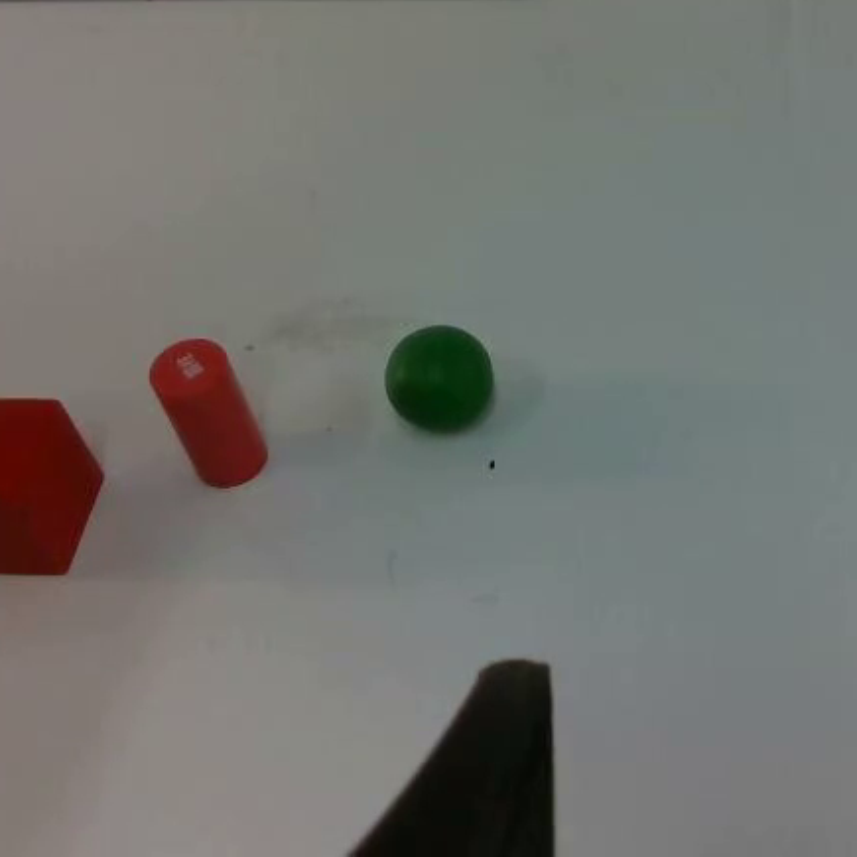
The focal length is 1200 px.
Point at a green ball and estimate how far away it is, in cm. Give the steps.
Pixel: (442, 379)
Endpoints: (385, 379), (493, 379)
Size in the image = 493 - 385 = 108 px
Actual size ≈ 4.3 cm
Depth = focal length * actual size / size in the image = 1200 * 4.3 / 108 = 47.8 cm
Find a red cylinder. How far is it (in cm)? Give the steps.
Pixel: (207, 414)
Endpoints: (175, 342), (245, 482)
Size in the image = sqrt((245 - 175)^2 + (482 - 342)^2) = 157 px
Actual size ≈ 6.4 cm
Depth = focal length * actual size / size in the image = 1200 * 6.4 / 157 = 48.9 cm
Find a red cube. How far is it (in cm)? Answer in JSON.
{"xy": [24, 483], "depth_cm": 42.8}
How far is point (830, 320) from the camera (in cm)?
53.2
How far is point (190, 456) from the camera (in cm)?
47.0
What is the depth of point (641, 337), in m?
0.53
